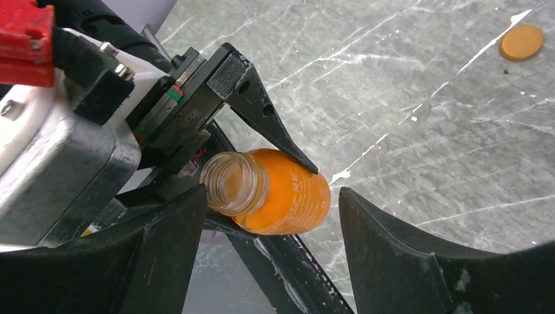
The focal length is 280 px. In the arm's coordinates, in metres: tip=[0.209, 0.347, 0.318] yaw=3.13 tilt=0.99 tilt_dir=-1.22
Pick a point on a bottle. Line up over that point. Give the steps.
Bottle: at (266, 192)
Going straight down, the gripper lands at: (379, 173)
Error right in the picture ≈ -0.019 m
Error up in the picture ≈ -0.004 m
Picture right, in the arm's axes = (cos(yaw), sin(yaw)) = (cos(3.13), sin(3.13)) = (-1.000, 0.012)
Picture up, in the arm's axes = (-sin(yaw), cos(yaw)) = (-0.012, -1.000)
Move = error right · picture right + error up · picture up = -0.019 · (-1.000, 0.012) + (-0.004) · (-0.012, -1.000) = (0.019, 0.004) m
New position = tip + move = (0.209, 0.347) + (0.019, 0.004) = (0.228, 0.351) m
Distance to move = √(0.019² + 0.004²) = 0.019 m
Lined up before moving (within 0.02 m)? 0.019 < 0.02, so yes
